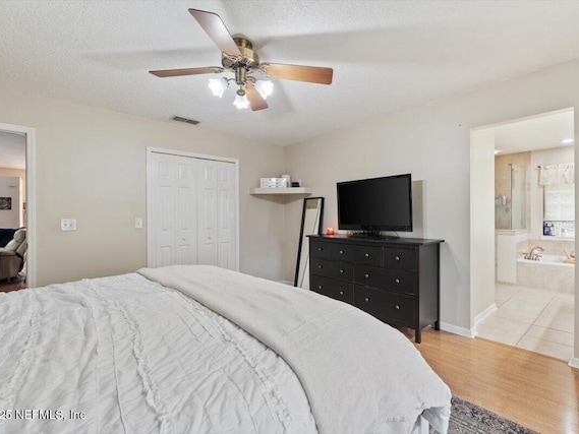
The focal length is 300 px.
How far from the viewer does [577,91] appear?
218 centimetres

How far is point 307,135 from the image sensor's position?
426 cm

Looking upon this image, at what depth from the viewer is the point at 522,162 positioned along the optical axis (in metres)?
5.20

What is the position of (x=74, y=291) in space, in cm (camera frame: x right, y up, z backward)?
(-127, -44, -182)

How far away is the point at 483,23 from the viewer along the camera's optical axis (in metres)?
1.76

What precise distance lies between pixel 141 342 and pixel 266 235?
3.63 metres

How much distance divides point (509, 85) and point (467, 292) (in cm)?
189

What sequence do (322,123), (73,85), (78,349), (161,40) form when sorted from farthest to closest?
(322,123) > (73,85) > (161,40) > (78,349)

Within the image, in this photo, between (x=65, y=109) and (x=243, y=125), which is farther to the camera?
(x=243, y=125)

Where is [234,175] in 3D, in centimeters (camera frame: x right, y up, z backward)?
(-78, 60, -431)

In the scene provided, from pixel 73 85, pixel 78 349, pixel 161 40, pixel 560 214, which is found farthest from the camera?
pixel 560 214

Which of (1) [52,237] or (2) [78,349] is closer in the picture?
(2) [78,349]

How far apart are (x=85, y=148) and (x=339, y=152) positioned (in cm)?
291

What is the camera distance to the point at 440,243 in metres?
2.99

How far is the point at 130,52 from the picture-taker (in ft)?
7.00

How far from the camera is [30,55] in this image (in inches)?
86.2

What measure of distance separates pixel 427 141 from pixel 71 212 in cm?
372

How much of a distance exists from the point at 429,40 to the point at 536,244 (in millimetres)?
4905

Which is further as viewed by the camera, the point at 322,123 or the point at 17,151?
the point at 17,151

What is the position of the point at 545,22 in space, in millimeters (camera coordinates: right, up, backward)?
(1551, 1175, -1750)

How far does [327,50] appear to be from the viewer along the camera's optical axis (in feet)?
6.81

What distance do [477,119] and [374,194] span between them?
119 cm

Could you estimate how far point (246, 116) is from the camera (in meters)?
3.46
